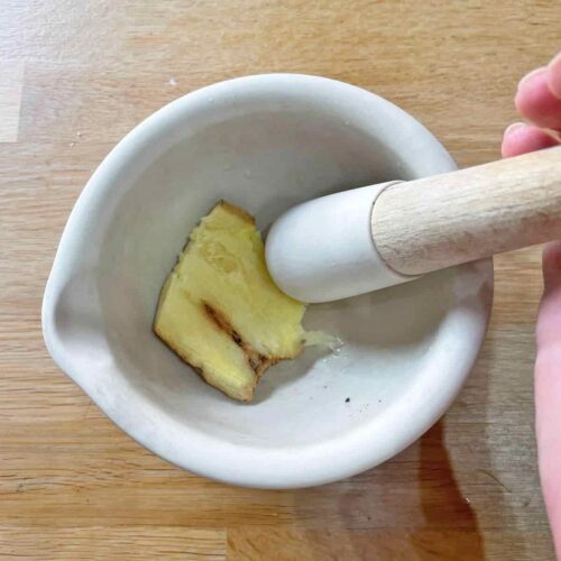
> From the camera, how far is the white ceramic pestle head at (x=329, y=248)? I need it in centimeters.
It's roughly 31.4 centimetres from the lens.
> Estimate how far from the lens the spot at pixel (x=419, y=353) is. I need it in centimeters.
Approximately 31.7 centimetres.
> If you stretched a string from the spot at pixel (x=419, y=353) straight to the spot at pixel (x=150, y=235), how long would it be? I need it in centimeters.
Somewhere around 9.1 centimetres.
